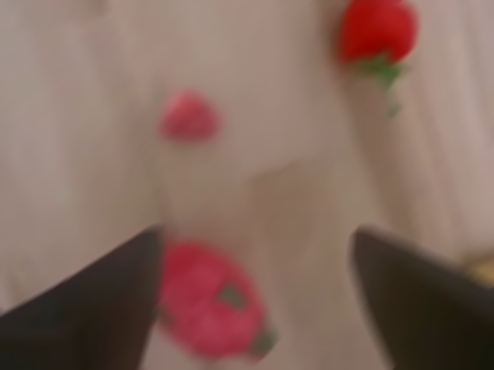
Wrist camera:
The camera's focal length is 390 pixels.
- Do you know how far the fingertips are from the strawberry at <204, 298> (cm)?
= 7.8
